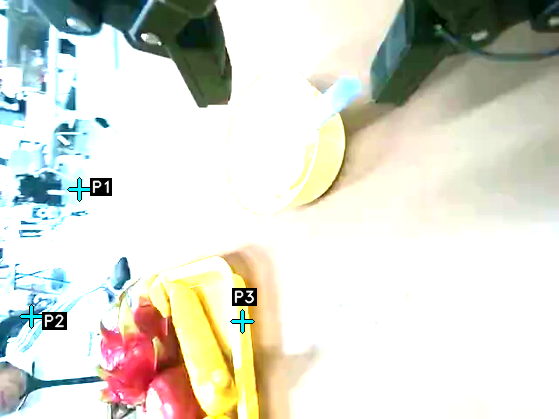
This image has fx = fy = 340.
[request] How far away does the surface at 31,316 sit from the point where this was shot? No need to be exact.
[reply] 1.14 m
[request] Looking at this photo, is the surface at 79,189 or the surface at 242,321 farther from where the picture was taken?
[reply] the surface at 79,189
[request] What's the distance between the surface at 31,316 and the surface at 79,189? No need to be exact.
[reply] 4.62 m
